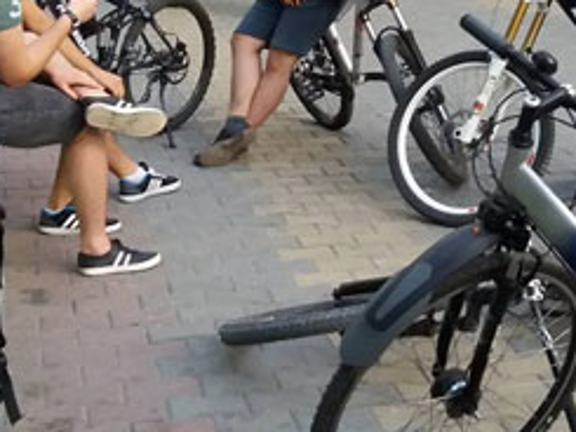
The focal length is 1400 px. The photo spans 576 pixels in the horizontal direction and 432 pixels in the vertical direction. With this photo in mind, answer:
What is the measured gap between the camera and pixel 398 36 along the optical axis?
21.7 ft

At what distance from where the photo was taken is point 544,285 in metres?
3.57

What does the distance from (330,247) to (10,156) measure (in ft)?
7.23

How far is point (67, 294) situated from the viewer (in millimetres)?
5159

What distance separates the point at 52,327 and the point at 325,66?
2.93 meters

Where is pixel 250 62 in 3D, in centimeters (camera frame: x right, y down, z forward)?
(-19, -77, 693)

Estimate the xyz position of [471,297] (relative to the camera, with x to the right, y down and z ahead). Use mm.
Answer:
(442, 194, 3372)

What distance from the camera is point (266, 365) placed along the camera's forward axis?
449 centimetres

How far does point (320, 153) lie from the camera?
7.13 m

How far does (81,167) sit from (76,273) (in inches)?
16.4

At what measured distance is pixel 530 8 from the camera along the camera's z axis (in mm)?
6071

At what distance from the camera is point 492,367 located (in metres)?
3.51

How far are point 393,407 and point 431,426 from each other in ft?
0.67

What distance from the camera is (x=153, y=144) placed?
7.33 meters

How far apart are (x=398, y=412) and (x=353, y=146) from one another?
380 centimetres

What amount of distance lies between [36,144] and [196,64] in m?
2.39

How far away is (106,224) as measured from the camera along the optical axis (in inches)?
217

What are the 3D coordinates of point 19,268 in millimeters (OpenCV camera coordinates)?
(-1035, 202, 5436)
